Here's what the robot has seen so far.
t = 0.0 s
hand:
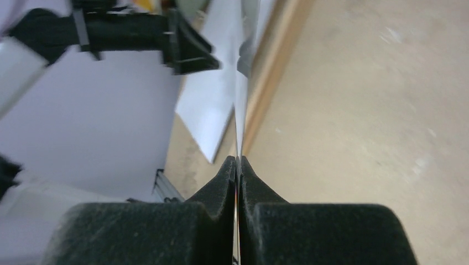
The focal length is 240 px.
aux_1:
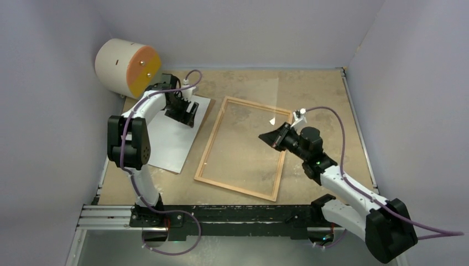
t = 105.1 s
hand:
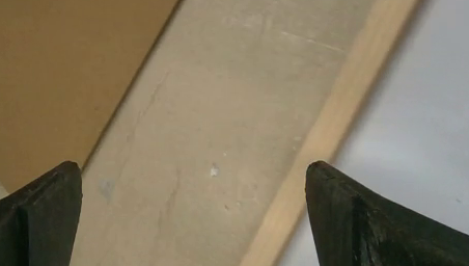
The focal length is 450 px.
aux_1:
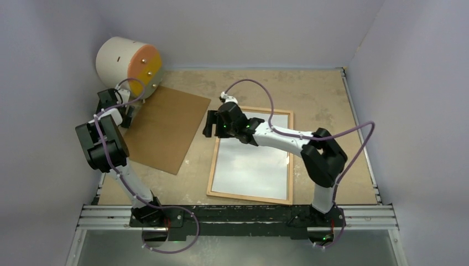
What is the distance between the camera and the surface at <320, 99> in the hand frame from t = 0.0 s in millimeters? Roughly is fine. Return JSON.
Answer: {"answer_mm": 307}
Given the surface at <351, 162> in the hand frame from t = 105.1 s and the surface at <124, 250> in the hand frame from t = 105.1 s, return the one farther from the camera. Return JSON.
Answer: {"answer": "surface at <124, 250> in the hand frame from t = 105.1 s"}
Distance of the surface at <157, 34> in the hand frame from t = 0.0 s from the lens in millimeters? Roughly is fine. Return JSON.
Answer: {"answer_mm": 374}
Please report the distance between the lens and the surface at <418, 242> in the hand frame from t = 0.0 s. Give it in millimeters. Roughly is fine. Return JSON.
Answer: {"answer_mm": 203}
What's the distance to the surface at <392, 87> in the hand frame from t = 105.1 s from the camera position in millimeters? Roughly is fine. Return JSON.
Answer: {"answer_mm": 214}
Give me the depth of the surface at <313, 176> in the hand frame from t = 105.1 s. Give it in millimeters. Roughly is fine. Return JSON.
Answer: {"answer_mm": 146}
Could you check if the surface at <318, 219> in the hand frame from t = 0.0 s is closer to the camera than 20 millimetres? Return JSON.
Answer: {"answer": false}
